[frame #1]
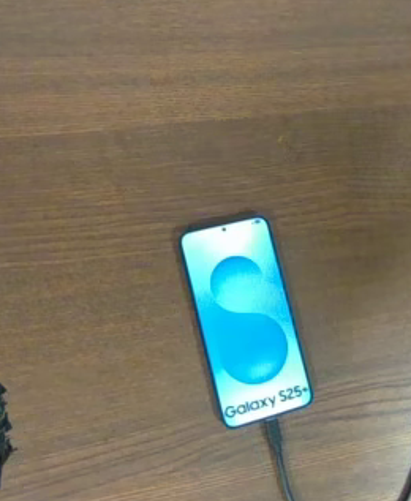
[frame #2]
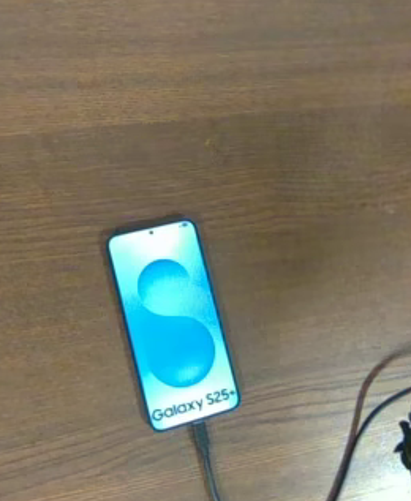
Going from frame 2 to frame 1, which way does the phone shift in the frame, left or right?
right

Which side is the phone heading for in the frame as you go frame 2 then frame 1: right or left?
right

